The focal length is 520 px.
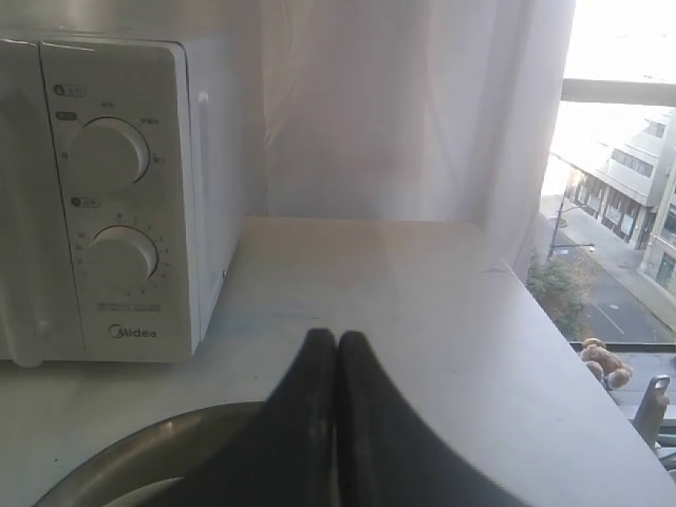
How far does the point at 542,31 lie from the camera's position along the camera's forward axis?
636 mm

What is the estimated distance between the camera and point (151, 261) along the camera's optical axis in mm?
368

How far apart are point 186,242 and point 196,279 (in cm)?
5.3

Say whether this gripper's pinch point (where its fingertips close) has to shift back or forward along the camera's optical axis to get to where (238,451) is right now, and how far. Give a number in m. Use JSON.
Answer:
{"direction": "back", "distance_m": 0.050}

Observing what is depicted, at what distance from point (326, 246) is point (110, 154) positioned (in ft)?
1.226

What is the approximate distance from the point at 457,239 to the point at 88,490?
535 millimetres

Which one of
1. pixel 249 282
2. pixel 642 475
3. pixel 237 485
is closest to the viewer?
pixel 237 485

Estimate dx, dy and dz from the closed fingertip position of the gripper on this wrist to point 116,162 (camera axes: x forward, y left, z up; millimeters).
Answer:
(214, 140, 76)

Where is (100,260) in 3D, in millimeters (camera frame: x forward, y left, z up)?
(359, 161, -20)

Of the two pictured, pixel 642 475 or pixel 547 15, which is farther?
pixel 547 15

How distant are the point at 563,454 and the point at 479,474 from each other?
0.348 meters

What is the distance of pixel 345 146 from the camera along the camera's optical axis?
71.5cm

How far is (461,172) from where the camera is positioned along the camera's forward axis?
29.07 inches

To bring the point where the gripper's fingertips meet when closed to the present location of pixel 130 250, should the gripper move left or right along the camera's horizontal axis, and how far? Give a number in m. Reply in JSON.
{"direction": "left", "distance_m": 0.140}

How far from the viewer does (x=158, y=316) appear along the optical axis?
0.399 metres

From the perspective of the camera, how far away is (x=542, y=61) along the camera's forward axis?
649mm

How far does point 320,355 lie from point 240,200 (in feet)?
1.887

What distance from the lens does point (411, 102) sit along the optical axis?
68.8cm

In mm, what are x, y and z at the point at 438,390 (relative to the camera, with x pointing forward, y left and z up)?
(421, -82, -128)

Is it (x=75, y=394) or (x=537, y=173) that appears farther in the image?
(x=537, y=173)

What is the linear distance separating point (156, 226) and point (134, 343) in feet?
0.346

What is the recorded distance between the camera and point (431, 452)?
0.236 ft

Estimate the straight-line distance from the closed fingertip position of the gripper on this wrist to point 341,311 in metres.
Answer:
0.411

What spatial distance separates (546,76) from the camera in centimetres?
65.5

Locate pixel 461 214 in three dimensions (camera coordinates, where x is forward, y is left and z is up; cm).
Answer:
(77.0, -18.4, 2.5)

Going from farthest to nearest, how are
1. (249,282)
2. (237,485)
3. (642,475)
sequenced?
1. (249,282)
2. (642,475)
3. (237,485)
